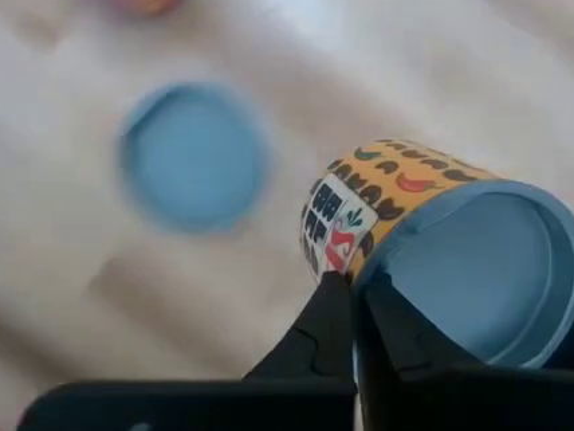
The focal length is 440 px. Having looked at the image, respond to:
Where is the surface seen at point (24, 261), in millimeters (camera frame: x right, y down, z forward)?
(-131, 23, 219)

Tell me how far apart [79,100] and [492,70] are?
0.204 m

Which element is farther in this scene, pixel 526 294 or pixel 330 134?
pixel 330 134

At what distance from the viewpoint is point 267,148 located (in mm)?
216

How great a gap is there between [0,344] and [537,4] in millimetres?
322

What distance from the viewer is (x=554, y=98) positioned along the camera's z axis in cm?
21.9

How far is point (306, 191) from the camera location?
220 mm

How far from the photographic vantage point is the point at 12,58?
0.672 ft

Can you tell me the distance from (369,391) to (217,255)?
0.156m

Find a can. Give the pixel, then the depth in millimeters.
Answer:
(455, 265), 117 millimeters

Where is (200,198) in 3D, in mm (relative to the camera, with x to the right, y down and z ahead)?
(-43, -9, 218)

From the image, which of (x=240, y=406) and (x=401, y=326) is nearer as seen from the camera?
(x=240, y=406)

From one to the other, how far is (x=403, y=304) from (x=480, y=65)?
177 millimetres

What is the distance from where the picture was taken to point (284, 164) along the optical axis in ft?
0.714

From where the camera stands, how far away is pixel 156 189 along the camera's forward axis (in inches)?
8.47

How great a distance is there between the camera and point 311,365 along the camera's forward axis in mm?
61

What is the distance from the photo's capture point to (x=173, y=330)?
0.228 meters

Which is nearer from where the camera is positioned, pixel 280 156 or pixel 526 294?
pixel 526 294
